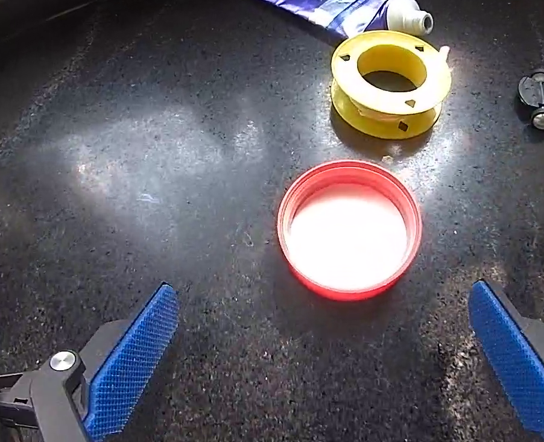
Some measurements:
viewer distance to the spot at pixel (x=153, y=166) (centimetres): 16.6
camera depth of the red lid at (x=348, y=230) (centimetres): 13.5
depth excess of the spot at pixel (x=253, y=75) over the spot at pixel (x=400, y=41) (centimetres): 2.5
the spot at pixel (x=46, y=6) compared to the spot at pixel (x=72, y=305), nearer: spot at pixel (x=72, y=305)
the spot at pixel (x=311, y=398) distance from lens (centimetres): 12.0
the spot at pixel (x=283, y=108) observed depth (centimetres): 17.1
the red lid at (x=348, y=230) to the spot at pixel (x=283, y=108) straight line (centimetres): 7.1
